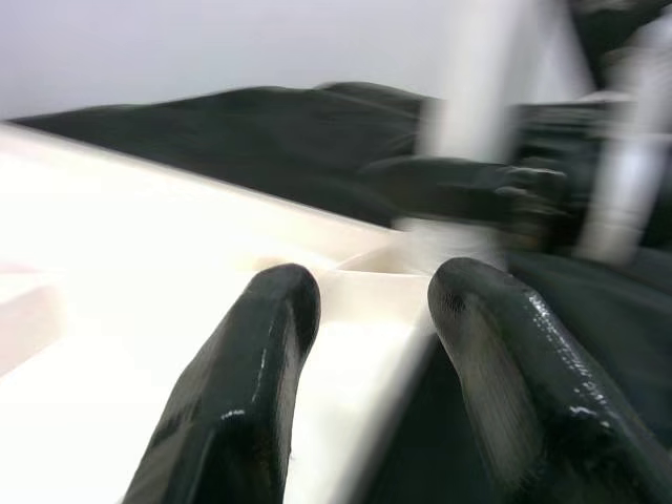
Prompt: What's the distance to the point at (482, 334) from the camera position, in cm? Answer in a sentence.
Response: The point at (482, 334) is at a depth of 7.1 centimeters.

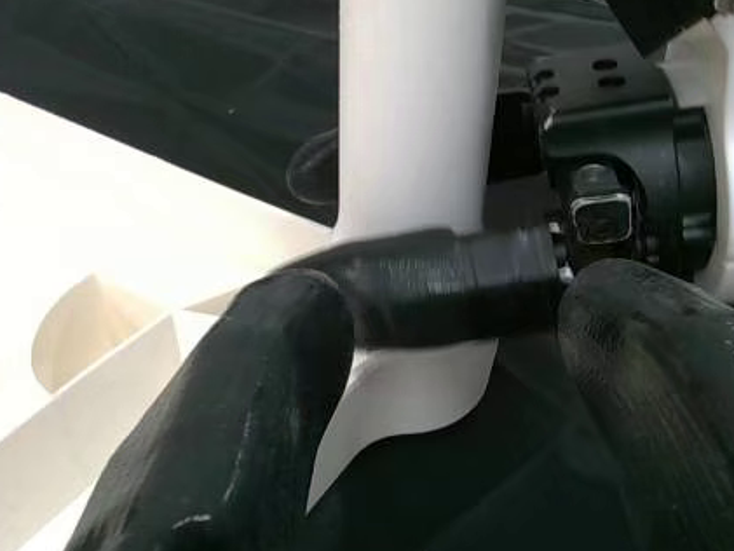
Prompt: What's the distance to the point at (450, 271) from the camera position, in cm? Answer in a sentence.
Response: The point at (450, 271) is at a depth of 12.9 centimeters.

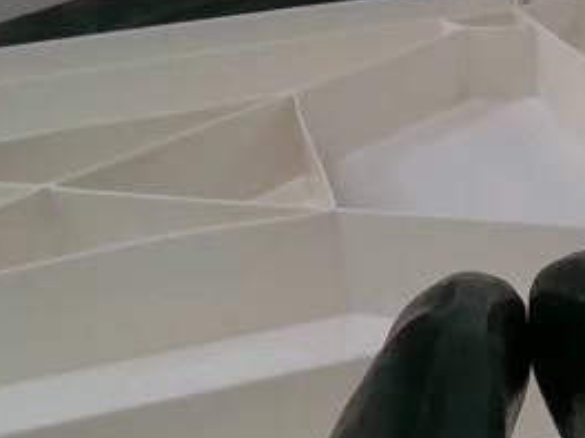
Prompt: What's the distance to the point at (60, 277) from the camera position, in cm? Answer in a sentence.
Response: The point at (60, 277) is at a depth of 22.1 centimeters.

